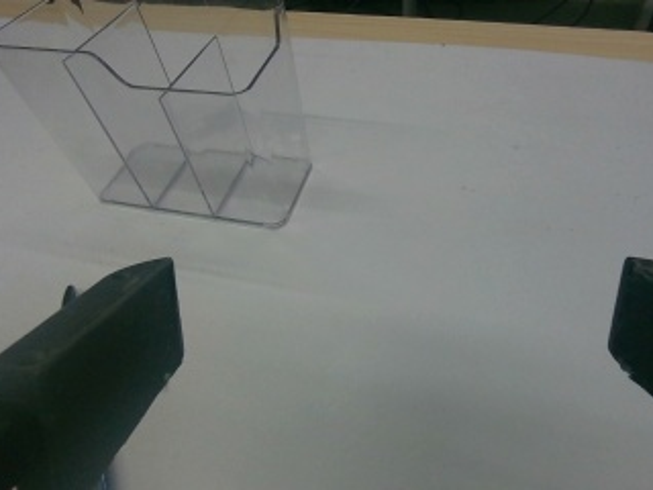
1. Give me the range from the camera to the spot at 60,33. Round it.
25 cm
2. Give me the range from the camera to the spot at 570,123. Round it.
28 cm
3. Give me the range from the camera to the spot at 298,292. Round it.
22 cm
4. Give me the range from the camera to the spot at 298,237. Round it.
25 cm
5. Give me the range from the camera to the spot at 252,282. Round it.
23 cm
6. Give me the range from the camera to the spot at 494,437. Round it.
17 cm
